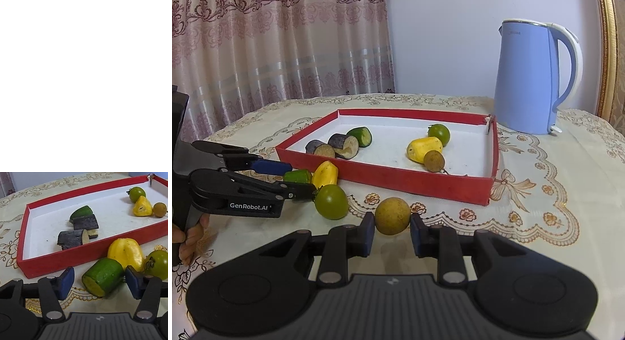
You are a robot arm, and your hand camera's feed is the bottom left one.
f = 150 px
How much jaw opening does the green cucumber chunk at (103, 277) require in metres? about 0.046 meters
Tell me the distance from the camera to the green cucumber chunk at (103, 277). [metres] about 0.146 meters
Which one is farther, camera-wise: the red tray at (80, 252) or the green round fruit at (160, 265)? the red tray
